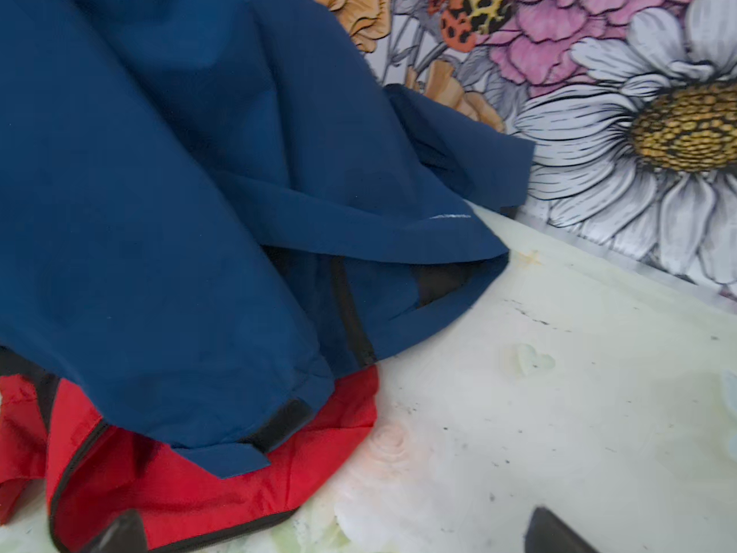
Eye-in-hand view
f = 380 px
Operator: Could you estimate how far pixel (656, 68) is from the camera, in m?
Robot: 0.393 metres from the camera.
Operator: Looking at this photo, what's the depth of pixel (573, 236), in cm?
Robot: The camera is 51.7 centimetres from pixel (573, 236).
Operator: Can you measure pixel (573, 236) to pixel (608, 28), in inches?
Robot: The distance is about 8.2 inches.
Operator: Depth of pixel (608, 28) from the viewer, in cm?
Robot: It's about 40.2 centimetres away.
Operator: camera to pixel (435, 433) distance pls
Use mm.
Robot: Roughly 321 millimetres.
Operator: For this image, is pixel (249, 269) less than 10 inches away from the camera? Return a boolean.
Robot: True
